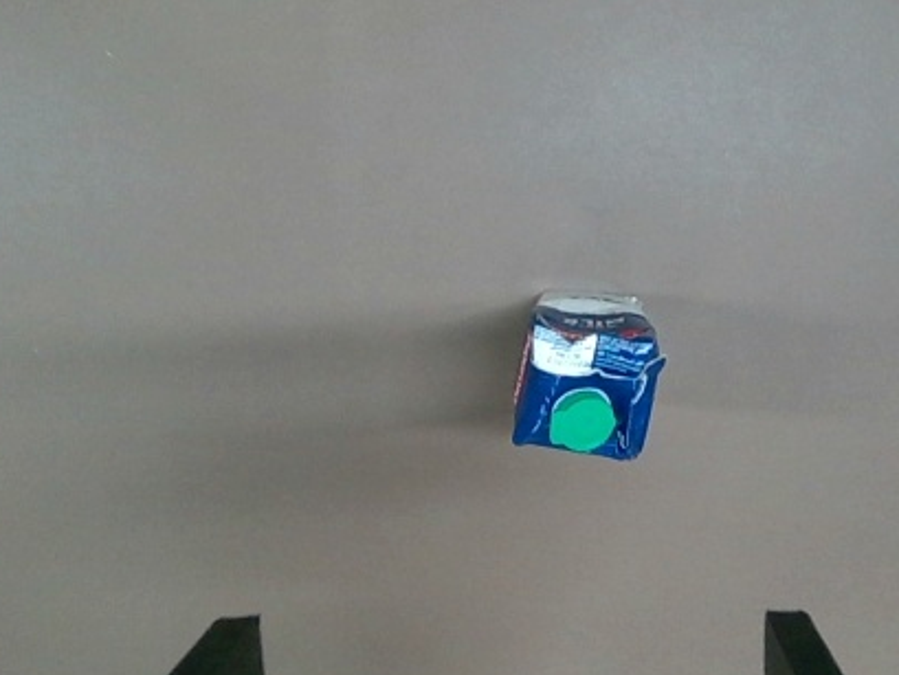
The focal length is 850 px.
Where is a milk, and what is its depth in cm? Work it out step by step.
Pixel: (590, 379)
Edges: (522, 363), (656, 384)
Apparent size = √((656 − 522)² + (384 − 363)²) = 136 px
True size ≈ 7.1 cm
Depth = focal length × true size ÷ apparent size = 850 × 7.1 ÷ 136 = 44.4 cm
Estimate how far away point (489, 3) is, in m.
0.599
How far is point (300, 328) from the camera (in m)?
0.630
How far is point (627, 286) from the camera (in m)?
0.630
